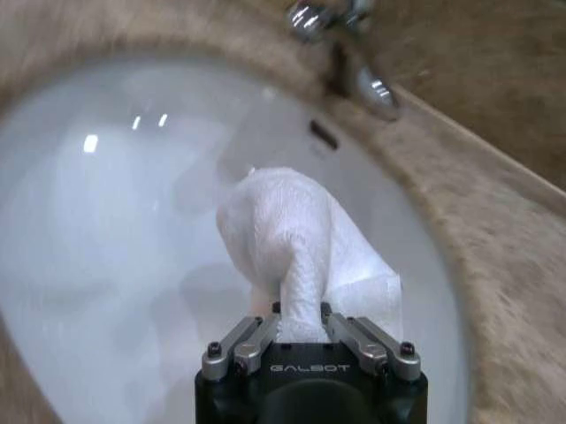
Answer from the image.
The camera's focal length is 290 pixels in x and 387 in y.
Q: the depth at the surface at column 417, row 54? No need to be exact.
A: around 15in
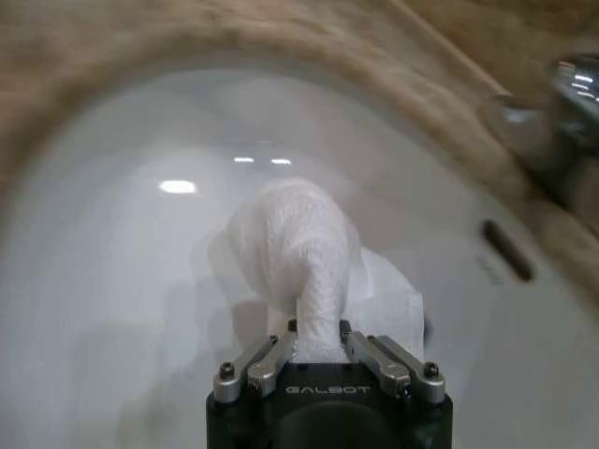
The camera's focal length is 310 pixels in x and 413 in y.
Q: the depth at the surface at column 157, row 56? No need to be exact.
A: around 10in
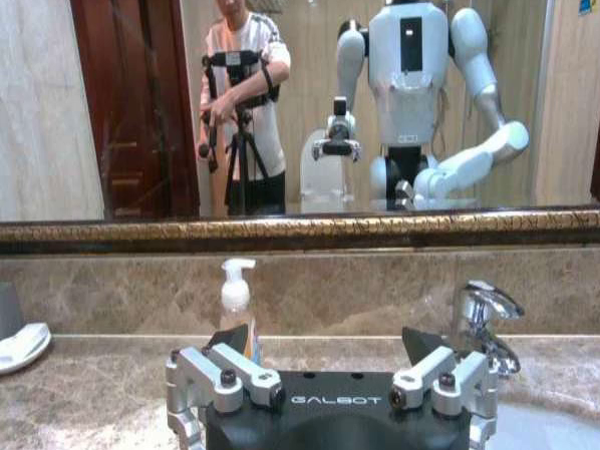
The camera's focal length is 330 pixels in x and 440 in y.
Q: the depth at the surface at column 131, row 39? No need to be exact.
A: around 73in
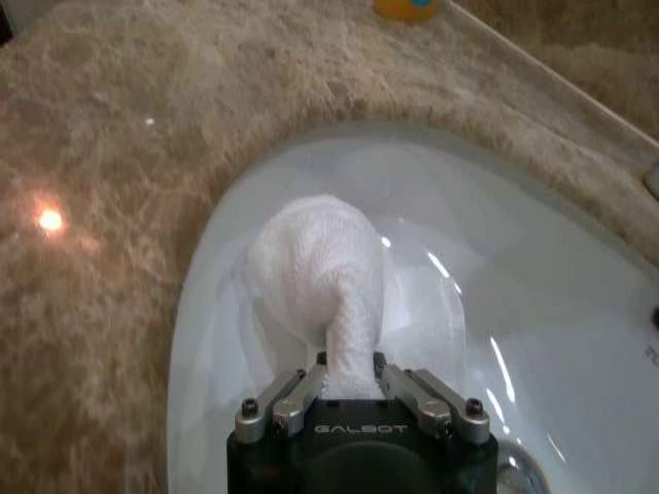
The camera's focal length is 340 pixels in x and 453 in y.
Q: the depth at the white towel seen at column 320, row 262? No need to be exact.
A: around 8in
